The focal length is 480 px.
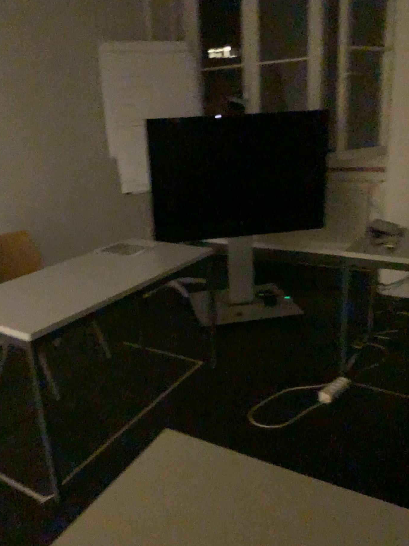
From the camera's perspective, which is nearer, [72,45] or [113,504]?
[113,504]

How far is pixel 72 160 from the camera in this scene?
142 inches

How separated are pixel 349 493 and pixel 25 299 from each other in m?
1.52

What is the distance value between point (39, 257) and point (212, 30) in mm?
2735

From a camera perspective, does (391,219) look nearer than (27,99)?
No

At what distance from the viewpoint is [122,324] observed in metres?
3.44

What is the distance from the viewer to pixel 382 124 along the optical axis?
3836 millimetres

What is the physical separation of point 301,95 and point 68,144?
1975mm

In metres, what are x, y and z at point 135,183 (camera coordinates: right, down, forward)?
(-0.52, -0.68, 3.63)

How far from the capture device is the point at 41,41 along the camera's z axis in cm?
325

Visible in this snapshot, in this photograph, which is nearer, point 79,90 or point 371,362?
point 371,362

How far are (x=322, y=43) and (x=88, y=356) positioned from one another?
2931 millimetres

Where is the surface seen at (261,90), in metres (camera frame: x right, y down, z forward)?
(0.51, -1.64, 4.30)

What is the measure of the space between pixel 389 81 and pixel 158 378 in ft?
9.34

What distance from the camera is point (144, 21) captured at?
163 inches

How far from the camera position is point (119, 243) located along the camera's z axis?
9.13 ft

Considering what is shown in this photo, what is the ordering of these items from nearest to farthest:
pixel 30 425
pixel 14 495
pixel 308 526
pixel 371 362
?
pixel 308 526
pixel 14 495
pixel 30 425
pixel 371 362

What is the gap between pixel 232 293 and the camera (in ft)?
12.7

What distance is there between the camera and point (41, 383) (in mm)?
2747

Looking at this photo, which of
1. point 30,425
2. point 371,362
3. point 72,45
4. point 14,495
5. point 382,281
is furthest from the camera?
point 382,281

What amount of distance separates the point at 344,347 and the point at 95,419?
61.1 inches

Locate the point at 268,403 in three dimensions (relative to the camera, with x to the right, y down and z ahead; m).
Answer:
(0.32, 0.66, 2.45)

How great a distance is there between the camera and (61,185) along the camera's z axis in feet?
11.6
